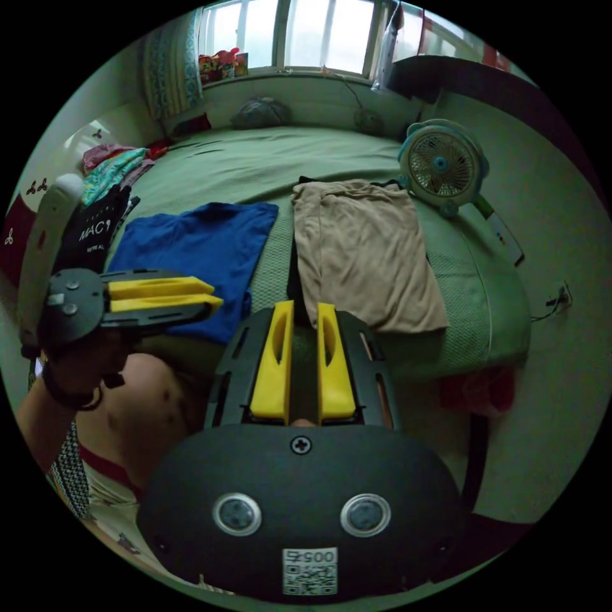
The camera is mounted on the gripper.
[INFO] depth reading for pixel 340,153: 690 mm
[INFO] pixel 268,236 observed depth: 398 mm
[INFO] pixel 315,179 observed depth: 480 mm
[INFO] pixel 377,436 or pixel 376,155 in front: pixel 377,436
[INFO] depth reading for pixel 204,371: 315 mm
